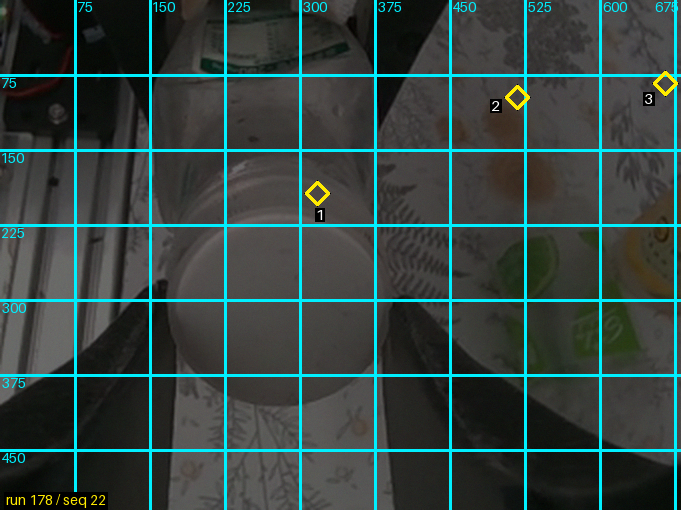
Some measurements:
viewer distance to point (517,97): 21.9 in
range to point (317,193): 5.3 in
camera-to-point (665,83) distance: 22.8 in
